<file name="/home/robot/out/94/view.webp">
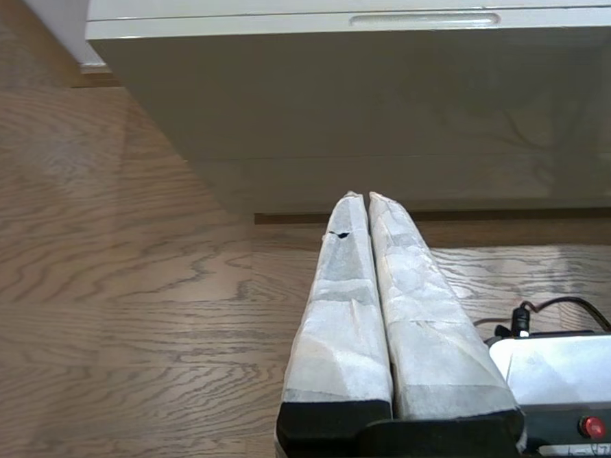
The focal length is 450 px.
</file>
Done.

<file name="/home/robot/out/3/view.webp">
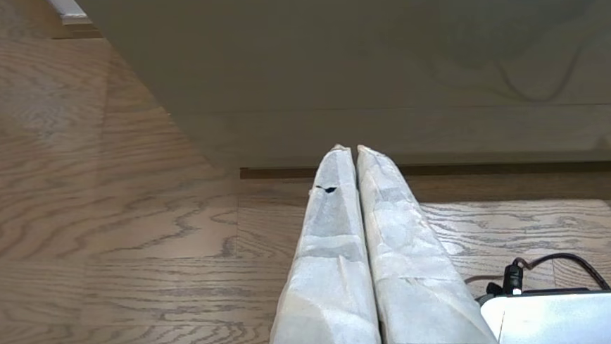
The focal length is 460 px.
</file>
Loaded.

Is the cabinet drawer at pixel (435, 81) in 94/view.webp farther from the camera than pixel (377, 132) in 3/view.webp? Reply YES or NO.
NO.
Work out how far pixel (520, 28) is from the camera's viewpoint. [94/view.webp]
Approximately 35.8 centimeters.
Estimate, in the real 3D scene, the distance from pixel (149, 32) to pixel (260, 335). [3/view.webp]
Approximately 62.3 centimeters.
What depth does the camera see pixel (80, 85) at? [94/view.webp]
Approximately 108.1 centimeters.
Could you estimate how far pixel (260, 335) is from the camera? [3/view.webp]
Approximately 86.9 centimeters.
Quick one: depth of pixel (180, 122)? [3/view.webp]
Approximately 65.3 centimeters.
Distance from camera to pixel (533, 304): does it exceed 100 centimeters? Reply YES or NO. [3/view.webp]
NO.
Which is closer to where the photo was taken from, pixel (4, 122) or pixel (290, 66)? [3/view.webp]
Pixel (290, 66).
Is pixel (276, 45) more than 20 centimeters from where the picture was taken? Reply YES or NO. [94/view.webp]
YES.
